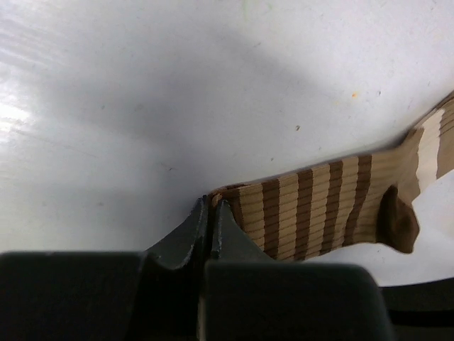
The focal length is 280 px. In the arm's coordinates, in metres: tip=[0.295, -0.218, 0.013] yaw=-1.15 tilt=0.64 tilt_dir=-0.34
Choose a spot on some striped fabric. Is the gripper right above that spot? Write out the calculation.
Striped fabric: pixel (319, 206)
Where the gripper would land: (210, 200)
Offset right in the picture ≈ 0.076 m
Offset up in the picture ≈ -0.020 m
Picture right, in the arm's axes = (cos(yaw), sin(yaw)) = (cos(-1.15), sin(-1.15)) = (0.408, -0.913)
Picture up, in the arm's axes = (-sin(yaw), cos(yaw)) = (0.913, 0.408)
Move = offset right · picture right + offset up · picture up = 0.076 · (0.408, -0.913) + (-0.020) · (0.913, 0.408) = (0.013, -0.078) m
New position = tip + move = (0.295, -0.218) + (0.013, -0.078) = (0.308, -0.296) m
Length of the move = √(0.013² + (-0.078)²) = 0.079 m
Lined up (within 0.02 m)? 0.079 ≥ 0.02, so no
